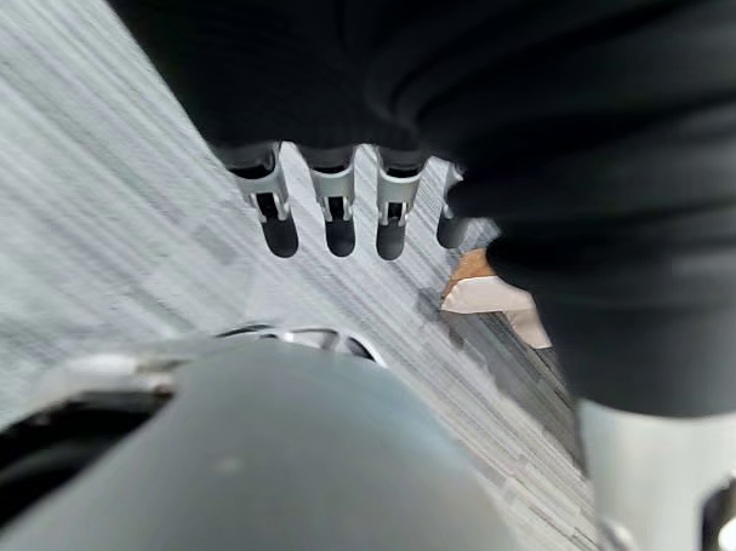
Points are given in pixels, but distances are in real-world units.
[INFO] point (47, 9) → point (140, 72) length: 4.5 in
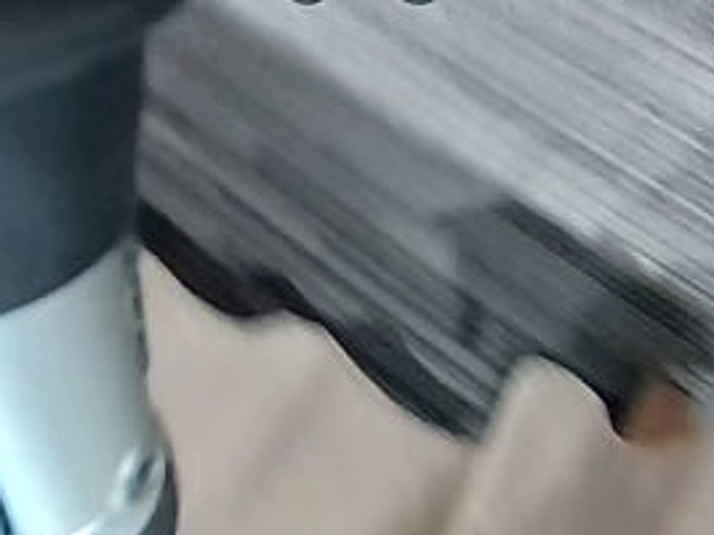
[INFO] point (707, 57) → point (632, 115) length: 2.7 in
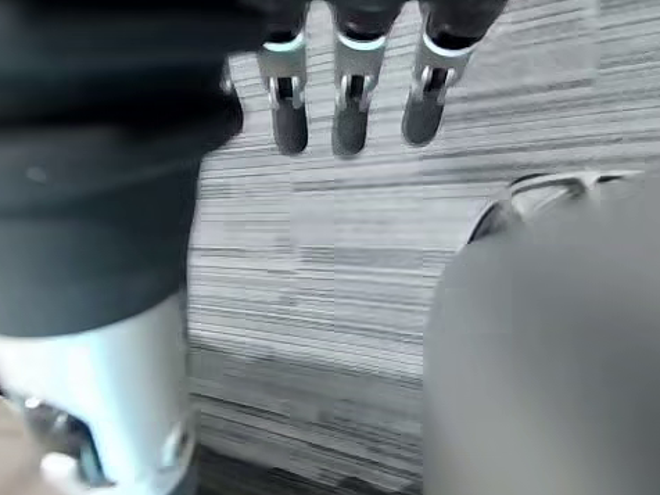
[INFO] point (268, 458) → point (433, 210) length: 23.6 in
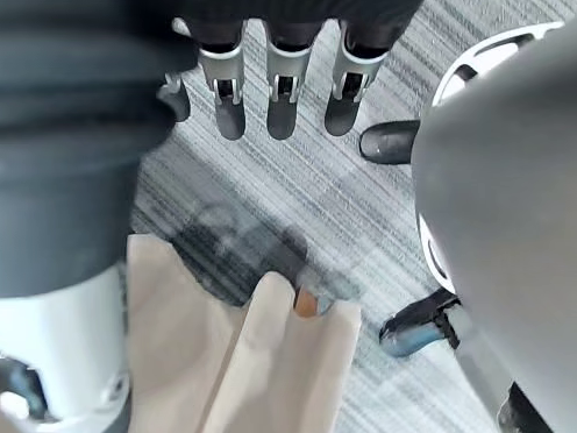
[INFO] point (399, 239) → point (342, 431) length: 15.3 in
